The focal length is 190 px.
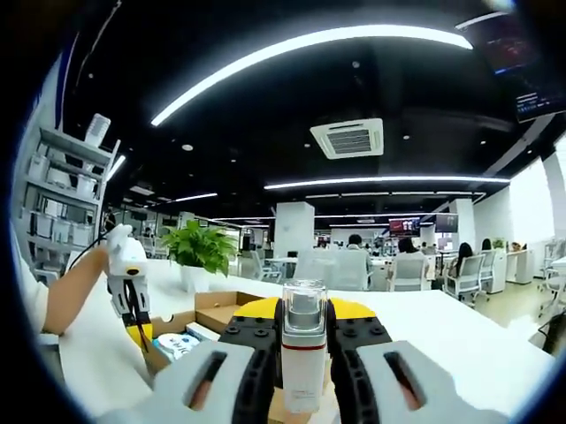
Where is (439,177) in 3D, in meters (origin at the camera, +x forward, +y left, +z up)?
(3.007, -2.936, 0.800)

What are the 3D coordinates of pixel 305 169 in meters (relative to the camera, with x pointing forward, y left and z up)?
(3.544, -0.150, 0.899)

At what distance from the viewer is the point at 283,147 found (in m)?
2.923

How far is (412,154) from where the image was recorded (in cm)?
260.1

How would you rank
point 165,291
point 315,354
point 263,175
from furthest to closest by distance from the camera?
point 263,175 > point 165,291 > point 315,354

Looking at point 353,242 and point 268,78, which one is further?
point 353,242

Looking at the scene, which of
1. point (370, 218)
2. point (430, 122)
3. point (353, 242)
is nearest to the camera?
point (430, 122)

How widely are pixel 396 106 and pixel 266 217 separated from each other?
12.977 ft

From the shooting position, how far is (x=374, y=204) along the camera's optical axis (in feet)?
14.810

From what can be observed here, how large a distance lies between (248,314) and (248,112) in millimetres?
2612

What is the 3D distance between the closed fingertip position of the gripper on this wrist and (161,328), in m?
0.324

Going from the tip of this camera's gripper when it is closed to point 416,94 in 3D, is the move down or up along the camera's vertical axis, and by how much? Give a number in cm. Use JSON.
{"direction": "up", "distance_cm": 147.3}

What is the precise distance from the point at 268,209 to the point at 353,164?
259.9 cm

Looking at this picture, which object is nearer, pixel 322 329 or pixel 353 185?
pixel 322 329

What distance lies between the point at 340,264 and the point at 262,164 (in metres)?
2.851

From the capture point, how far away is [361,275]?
102.8cm

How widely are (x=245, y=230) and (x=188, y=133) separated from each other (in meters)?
2.963

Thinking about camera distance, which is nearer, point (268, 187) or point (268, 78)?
point (268, 78)

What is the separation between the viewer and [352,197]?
4.531 m

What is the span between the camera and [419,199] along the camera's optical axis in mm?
4331

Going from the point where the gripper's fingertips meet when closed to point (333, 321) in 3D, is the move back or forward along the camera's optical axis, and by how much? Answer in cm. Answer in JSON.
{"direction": "back", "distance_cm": 4.4}

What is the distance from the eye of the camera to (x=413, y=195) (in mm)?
4193

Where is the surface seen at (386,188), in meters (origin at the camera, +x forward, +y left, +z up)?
(4.070, -2.099, 0.642)

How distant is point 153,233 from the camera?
4.264 m

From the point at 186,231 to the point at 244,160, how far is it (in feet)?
9.574

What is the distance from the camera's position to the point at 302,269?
118.0 centimetres

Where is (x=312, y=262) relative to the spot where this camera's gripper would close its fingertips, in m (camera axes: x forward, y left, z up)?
(1.055, -0.085, -0.251)
